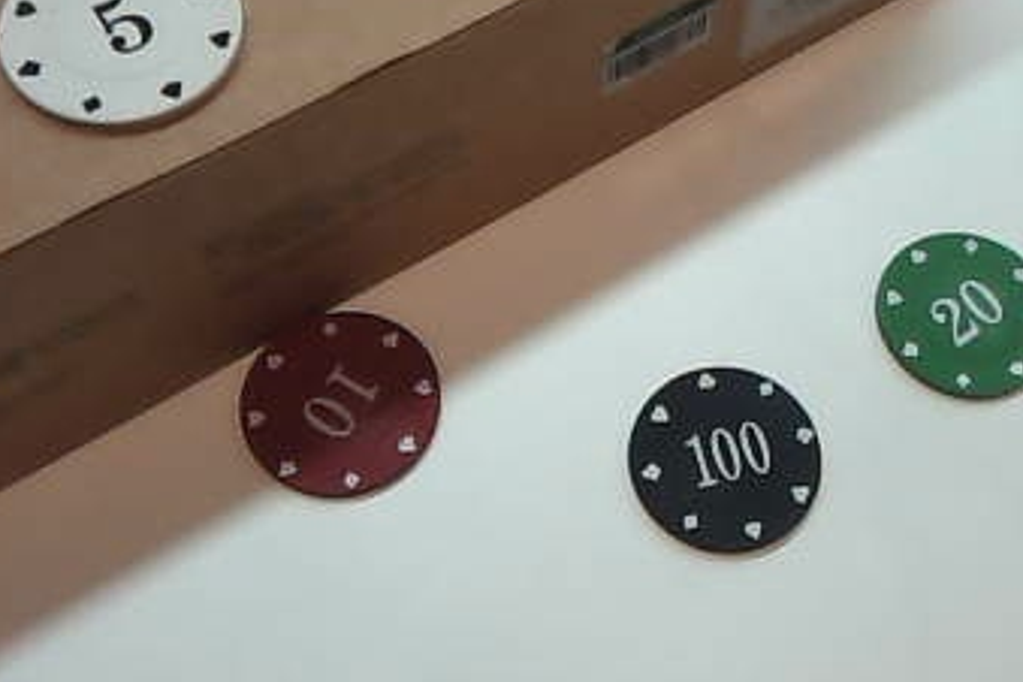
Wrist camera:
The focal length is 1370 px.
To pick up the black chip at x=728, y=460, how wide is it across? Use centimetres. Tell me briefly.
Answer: The real width of the black chip at x=728, y=460 is roughly 3.9 cm.
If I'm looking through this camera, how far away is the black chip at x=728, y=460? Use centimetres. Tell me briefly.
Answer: The black chip at x=728, y=460 has a depth from the camera of 27.1 cm.
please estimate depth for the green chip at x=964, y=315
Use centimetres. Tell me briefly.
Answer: The estimated depth of the green chip at x=964, y=315 from the camera is 29.2 cm.
